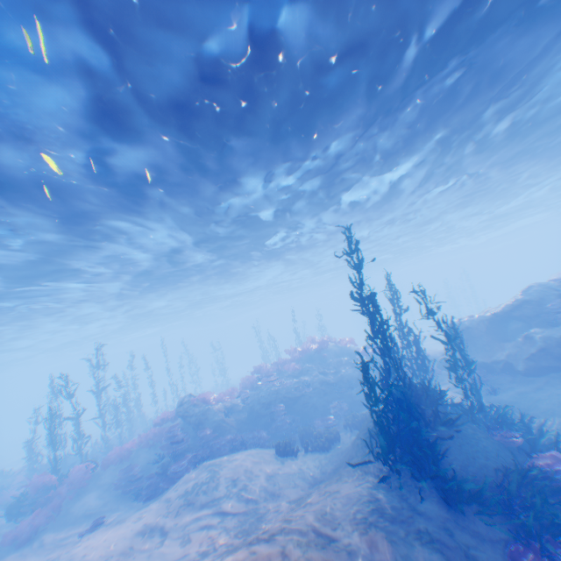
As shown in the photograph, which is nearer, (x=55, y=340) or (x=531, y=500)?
(x=531, y=500)

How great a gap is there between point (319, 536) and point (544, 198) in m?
43.6

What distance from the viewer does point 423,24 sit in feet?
24.5

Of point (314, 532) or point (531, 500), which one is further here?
point (531, 500)

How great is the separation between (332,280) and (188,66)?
49.8 meters

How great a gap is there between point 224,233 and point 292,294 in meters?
43.0

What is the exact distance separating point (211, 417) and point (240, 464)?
17.2ft

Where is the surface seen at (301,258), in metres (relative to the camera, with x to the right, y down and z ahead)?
(2.29, -2.39, 29.97)

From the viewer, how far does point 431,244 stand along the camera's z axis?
44688 millimetres

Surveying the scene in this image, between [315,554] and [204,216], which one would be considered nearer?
[315,554]

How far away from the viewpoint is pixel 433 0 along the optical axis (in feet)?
22.7

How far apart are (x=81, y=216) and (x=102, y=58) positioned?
7.50 meters

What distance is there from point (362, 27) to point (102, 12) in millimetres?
5908

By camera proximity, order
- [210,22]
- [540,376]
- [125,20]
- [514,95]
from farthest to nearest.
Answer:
[540,376]
[514,95]
[210,22]
[125,20]

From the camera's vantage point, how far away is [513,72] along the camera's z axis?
10211mm

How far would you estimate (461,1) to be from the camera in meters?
7.12

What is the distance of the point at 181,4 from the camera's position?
566cm

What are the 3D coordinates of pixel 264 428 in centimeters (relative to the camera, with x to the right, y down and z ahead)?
(-97, 888, 1686)

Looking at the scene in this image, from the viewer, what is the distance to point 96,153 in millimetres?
8812

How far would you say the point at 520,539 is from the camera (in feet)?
19.5

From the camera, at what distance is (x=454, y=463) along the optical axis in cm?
741

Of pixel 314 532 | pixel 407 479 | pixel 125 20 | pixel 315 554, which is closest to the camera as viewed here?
pixel 315 554

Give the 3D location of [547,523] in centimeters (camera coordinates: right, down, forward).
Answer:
(616, 561, 647)
